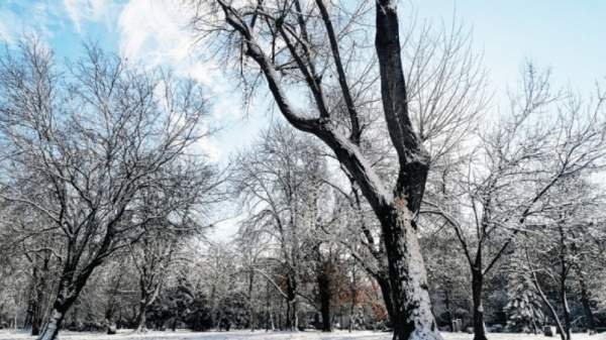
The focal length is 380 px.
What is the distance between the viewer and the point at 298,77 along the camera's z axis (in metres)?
6.63

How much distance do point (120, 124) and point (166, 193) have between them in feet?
7.97

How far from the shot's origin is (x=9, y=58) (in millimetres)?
10438

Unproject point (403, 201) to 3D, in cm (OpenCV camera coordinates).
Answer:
(123, 38, 462)

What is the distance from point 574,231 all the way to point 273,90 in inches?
439

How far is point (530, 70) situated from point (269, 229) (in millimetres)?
13805

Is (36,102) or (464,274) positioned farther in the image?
(464,274)

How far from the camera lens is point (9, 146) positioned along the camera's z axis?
34.5 ft

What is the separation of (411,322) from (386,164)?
8549mm

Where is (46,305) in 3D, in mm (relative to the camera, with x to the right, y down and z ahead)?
(-14576, 7705, 21422)

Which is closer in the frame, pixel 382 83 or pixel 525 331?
pixel 382 83

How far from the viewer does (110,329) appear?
23719 millimetres

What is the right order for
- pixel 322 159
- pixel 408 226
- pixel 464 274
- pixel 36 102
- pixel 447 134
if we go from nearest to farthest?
1. pixel 408 226
2. pixel 447 134
3. pixel 36 102
4. pixel 322 159
5. pixel 464 274

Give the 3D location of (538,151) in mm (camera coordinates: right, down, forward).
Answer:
(7207, -556, 11500)

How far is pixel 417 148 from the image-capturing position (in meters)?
4.83

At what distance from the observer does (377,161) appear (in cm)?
1158

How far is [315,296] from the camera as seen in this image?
21516 mm

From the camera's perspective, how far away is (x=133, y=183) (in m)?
10.8

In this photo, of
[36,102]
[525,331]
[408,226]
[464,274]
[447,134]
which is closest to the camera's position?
[408,226]

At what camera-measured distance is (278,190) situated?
20.9m

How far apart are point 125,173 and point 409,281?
9278mm

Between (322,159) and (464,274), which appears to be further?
(464,274)

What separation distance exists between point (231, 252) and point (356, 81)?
13591 millimetres
